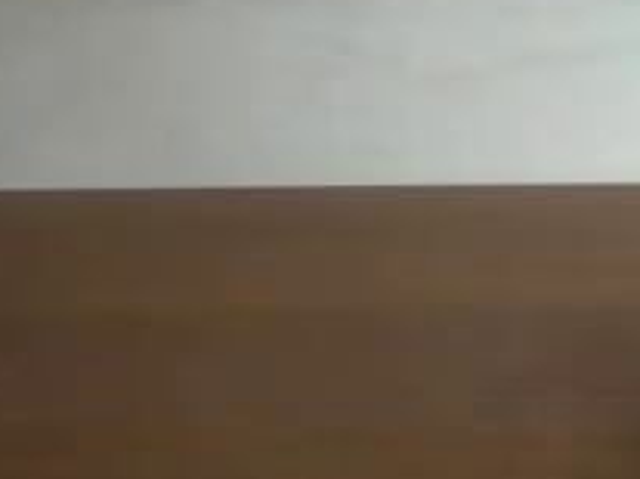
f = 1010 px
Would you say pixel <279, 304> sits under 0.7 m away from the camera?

Yes.

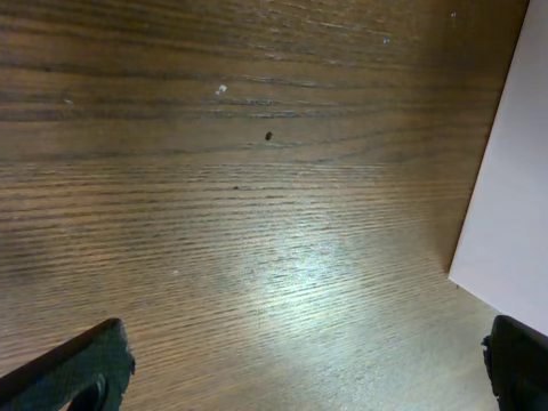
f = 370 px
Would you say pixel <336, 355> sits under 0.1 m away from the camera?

No.

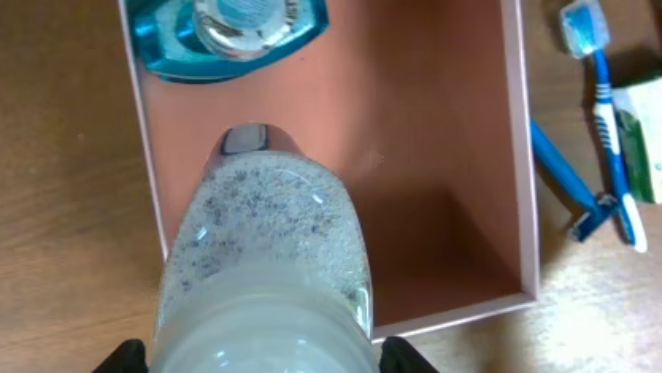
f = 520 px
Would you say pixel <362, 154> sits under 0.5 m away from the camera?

Yes.

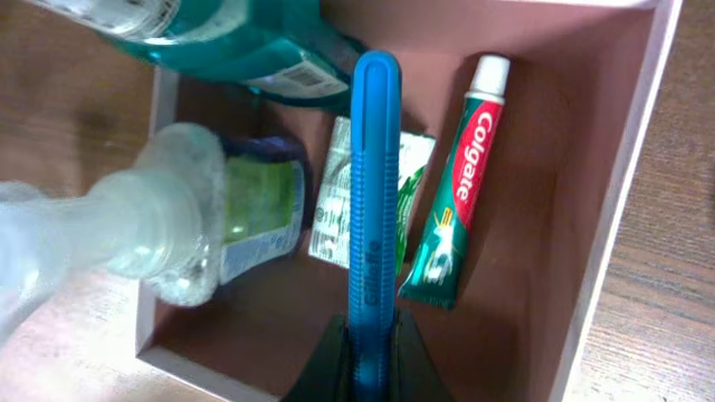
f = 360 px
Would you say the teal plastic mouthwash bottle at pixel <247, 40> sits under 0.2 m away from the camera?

Yes.

